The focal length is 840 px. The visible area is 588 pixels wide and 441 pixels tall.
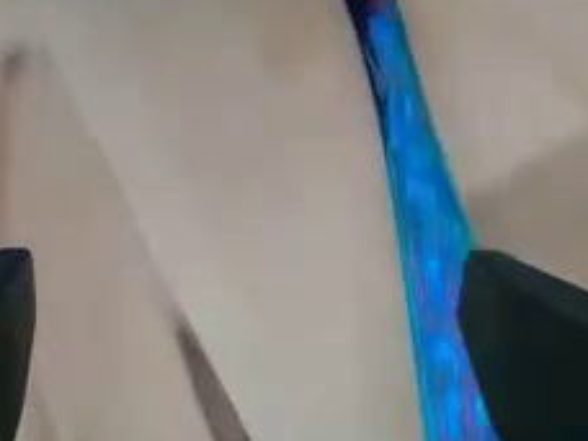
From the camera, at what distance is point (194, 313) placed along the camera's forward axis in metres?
0.16

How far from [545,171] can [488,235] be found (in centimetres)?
1.7

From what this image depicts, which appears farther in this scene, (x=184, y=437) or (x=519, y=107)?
(x=519, y=107)

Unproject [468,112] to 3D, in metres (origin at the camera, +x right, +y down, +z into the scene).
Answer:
(0.035, -0.022, 0.175)

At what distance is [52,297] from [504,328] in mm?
102

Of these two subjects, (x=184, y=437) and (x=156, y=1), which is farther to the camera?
(x=156, y=1)

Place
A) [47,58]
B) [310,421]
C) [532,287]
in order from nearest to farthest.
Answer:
[532,287] < [310,421] < [47,58]

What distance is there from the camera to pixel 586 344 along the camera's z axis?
86mm

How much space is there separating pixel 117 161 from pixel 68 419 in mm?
58

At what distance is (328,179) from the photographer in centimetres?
17.3

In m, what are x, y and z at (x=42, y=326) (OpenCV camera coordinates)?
(-0.052, 0.022, 0.168)

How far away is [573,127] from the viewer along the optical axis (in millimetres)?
169

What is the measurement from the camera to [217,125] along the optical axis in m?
0.18

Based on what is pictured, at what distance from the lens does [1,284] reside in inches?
3.48

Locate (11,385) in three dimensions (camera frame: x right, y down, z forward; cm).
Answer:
(-3.2, 1.9, 9.3)

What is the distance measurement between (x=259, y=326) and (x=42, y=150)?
70 mm

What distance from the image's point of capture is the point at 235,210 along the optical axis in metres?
0.17

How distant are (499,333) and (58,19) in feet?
0.50

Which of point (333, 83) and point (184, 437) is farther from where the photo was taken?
point (333, 83)

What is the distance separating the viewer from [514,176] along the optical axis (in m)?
0.17

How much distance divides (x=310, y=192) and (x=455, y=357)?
0.04 meters

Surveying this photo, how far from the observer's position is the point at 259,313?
162mm

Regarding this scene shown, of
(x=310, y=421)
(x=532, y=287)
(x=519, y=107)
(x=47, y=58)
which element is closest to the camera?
(x=532, y=287)
